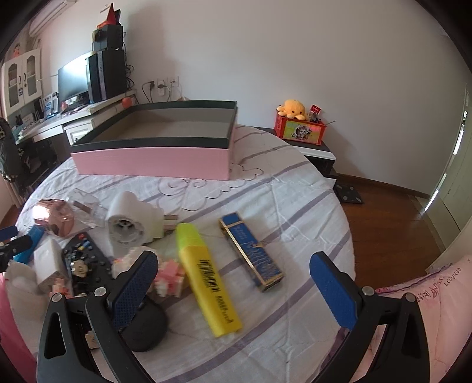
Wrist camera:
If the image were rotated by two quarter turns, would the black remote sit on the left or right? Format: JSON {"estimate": "right"}
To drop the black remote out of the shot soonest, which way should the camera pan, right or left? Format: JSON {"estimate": "right"}
